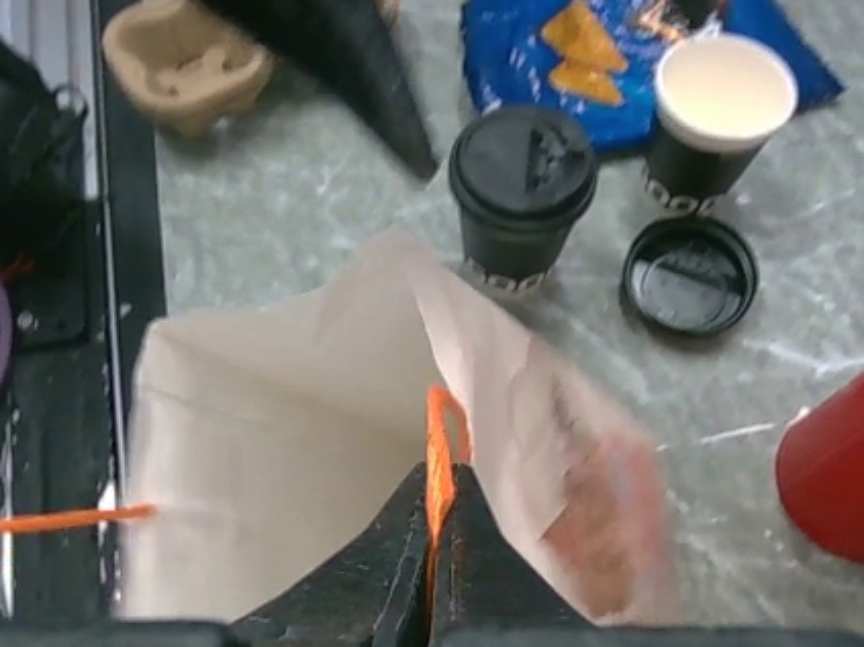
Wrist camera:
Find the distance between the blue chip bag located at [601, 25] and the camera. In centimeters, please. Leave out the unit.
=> 64.5
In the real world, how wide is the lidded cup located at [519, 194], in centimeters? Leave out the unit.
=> 8.4
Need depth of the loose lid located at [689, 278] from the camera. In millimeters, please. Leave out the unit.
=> 573
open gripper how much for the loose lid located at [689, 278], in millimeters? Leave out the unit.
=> 94
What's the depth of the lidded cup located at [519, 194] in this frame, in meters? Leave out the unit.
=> 0.465
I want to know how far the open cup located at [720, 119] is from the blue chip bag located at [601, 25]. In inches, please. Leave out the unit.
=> 7.5
